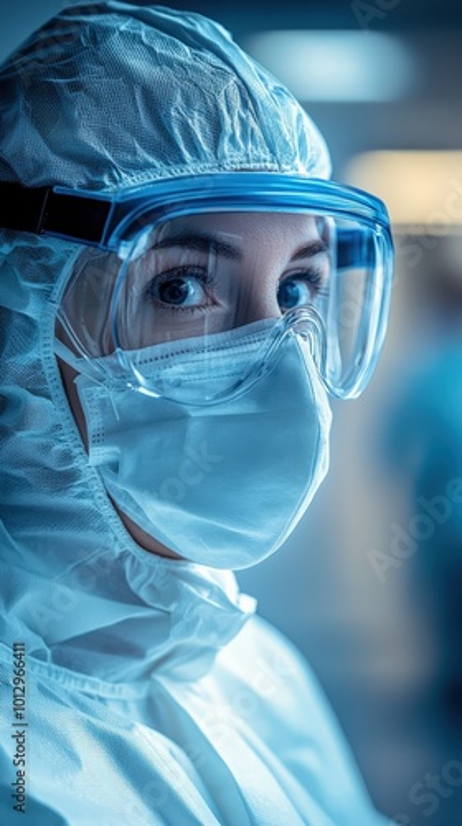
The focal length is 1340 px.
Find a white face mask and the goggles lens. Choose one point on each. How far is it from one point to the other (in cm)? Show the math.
White face mask: pixel (212, 453), depth ≈ 63.8 cm
Goggles lens: pixel (235, 296), depth ≈ 63.6 cm
Difference in the image plane ≈ 7.5 cm
Depth difference = 63.8 − 63.6 = 0.2 cm
Straight-line distance = √(difference in the image plane² + depth difference²) = √(7.5² + 0.2²) = 7.5 cm
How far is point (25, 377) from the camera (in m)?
0.641
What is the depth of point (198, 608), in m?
0.684
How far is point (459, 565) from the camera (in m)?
0.824
